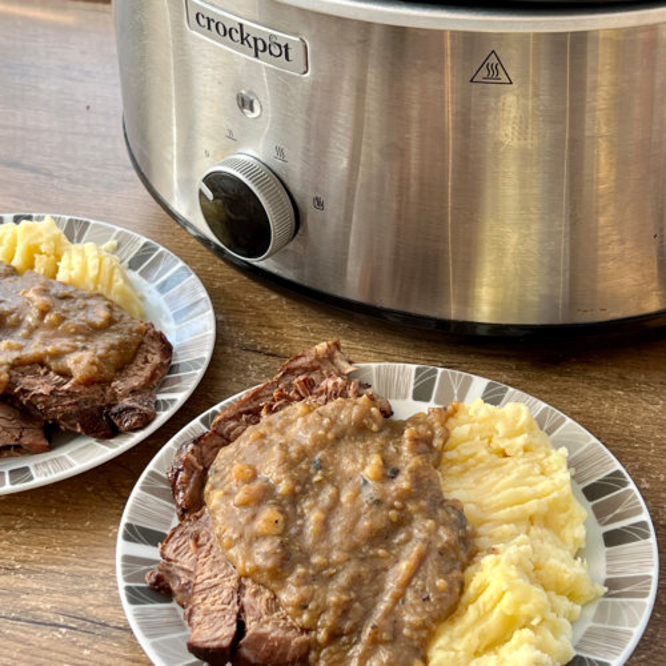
**distance camera the black control knob @ (247, 208)**
773 millimeters

**distance camera point (417, 175)**
727 millimeters

**distance camera point (293, 89)**
734 millimeters

**distance camera point (477, 83)**
691 millimeters

**distance camera point (260, 398)**
731 millimeters

**Work out how far the black control knob @ (247, 208) is from point (477, 83).**
140 millimeters

